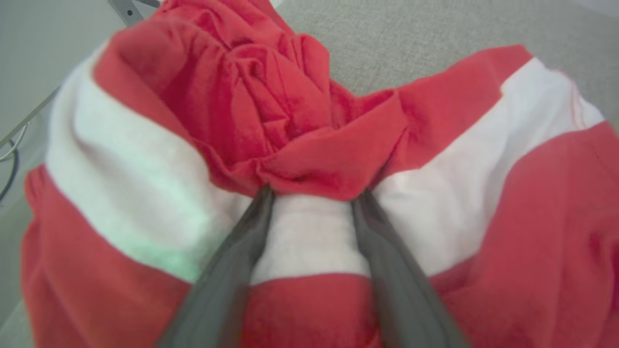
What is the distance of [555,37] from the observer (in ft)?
0.379

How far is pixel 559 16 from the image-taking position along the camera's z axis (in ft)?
0.397

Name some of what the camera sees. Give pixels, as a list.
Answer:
- garment (145, 159)

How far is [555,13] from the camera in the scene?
0.122 meters
